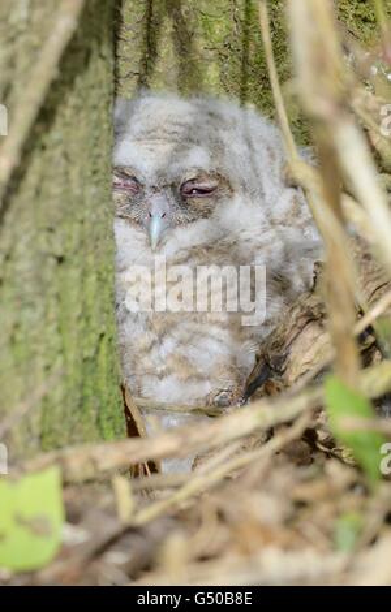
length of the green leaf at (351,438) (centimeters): 7
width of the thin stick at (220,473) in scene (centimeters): 1
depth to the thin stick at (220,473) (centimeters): 98
